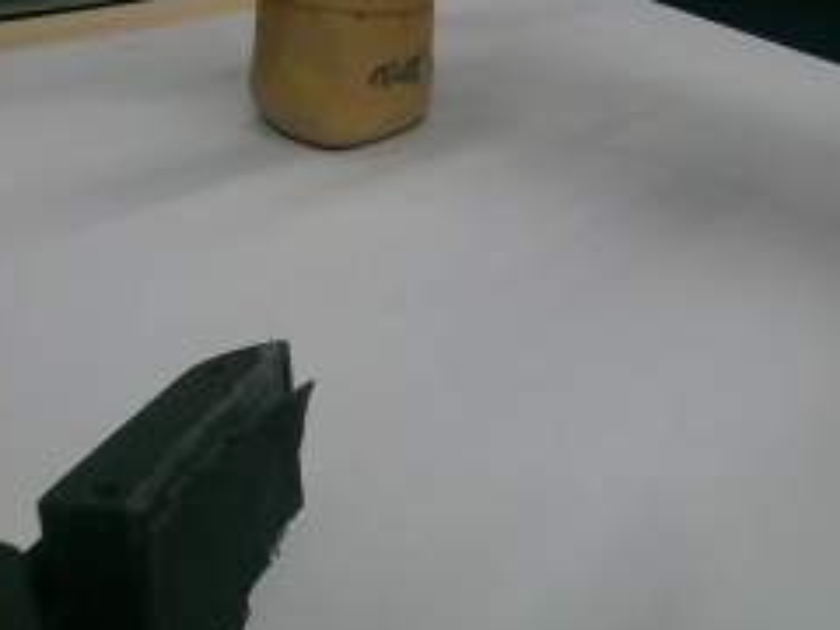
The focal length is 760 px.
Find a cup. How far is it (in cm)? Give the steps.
Position in the image: (341, 50)
Edges: (257, 33), (432, 33)
Size in pixels = 432 - 257 = 175 px
Actual size ~ 7.4 cm
Distance = focal length * actual size / size in pixels = 760 * 7.4 / 175 = 32.1 cm
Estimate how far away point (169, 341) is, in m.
0.230
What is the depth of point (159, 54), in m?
0.390
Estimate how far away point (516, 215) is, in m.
0.322
